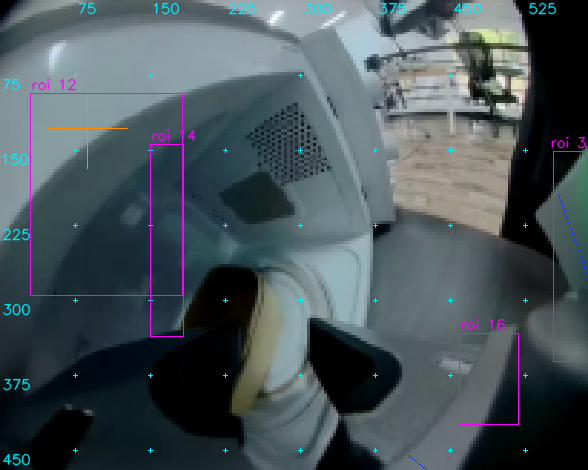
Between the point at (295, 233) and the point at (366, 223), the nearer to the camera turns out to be the point at (366, 223).
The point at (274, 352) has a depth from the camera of 14.0 cm.
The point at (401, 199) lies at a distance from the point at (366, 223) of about 128.1 cm.
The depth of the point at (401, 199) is 114.8 cm.
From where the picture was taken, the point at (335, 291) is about 17.2 cm away.
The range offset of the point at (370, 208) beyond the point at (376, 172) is 3.6 cm.
